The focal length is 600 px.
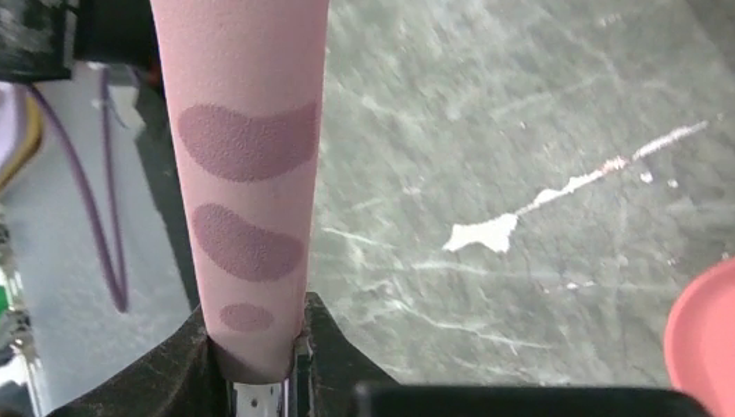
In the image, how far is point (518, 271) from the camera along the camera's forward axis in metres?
0.26

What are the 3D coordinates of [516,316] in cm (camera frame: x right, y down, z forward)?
(6.3, 4.6, 26.6)

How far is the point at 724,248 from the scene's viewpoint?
0.21m

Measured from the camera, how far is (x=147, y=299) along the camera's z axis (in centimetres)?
48.6

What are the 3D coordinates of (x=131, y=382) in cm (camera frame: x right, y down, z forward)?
(-3.4, 2.5, 8.3)

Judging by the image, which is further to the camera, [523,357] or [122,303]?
[122,303]

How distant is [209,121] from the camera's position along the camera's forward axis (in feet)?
0.24

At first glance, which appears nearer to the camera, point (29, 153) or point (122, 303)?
point (122, 303)

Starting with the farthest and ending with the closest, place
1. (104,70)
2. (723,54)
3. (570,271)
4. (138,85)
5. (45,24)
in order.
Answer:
1. (104,70)
2. (138,85)
3. (45,24)
4. (570,271)
5. (723,54)

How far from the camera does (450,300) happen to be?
0.29m

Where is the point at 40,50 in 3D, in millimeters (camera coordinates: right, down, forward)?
(-190, -92, 333)

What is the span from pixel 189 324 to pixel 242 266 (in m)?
0.03

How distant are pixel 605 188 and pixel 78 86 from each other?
0.48 metres

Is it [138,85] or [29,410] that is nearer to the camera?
[138,85]

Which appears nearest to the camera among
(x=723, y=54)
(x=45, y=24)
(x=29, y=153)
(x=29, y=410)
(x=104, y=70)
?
(x=723, y=54)

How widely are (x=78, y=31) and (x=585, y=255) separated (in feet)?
1.03

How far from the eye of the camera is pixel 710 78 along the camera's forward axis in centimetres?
21.4

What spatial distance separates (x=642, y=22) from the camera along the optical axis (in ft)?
0.74

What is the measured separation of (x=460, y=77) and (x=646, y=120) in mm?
80

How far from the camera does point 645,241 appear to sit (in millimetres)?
230

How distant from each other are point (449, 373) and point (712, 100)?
156 mm

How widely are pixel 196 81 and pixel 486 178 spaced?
0.697ft

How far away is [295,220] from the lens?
0.293 feet
